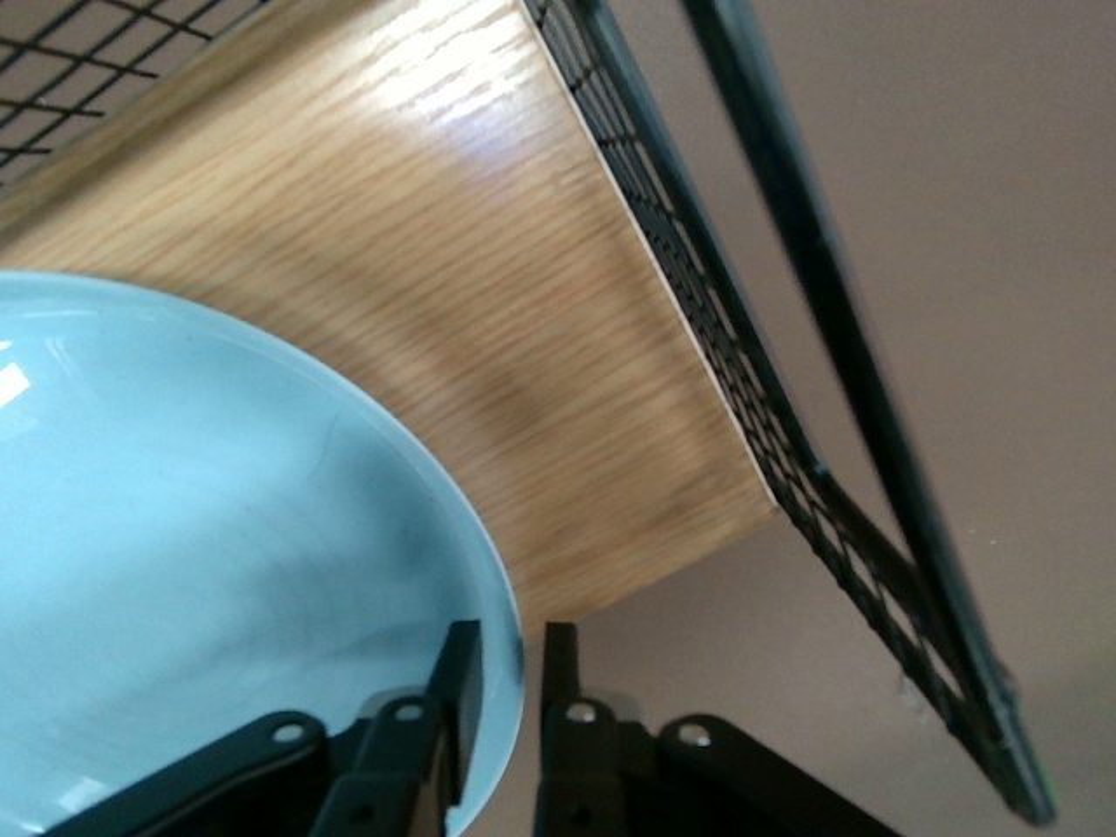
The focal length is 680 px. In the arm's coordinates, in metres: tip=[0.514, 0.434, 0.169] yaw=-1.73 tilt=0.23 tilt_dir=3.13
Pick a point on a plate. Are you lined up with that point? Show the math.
Plate: at (210, 522)
Going straight down, the gripper lands at: (518, 664)
Error right in the image ~ -0.071 m
Error up in the image ~ 0.037 m
Image right, in the arm's axes = (cos(yaw), sin(yaw)) = (cos(-1.73), sin(-1.73)) = (-0.159, -0.987)
Image up, in the arm's axes = (-sin(yaw), cos(yaw)) = (0.987, -0.159)
Move = error right * image right + error up * image up = -0.071 * (-0.159, -0.987) + 0.037 * (0.987, -0.159) = (0.048, 0.064) m
Target = tip + move = (0.514, 0.434) + (0.048, 0.064) = (0.562, 0.498) m
Length of the move = sqrt(0.048**2 + 0.064**2) = 0.080 m
Lined up (within 0.02 m)? 0.080 >= 0.02, so no
